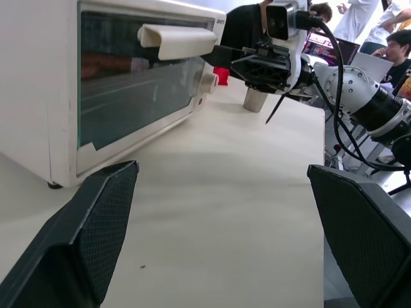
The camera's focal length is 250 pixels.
The z-distance from the camera to the surface at (303, 87) is thirty-five centimetres.
Relative to the camera, the surface at (300, 18) is deeper than the surface at (87, 198) by twenty-two centimetres.
The actual distance between the surface at (384, 237) and the surface at (97, 254) is close to seven centimetres.
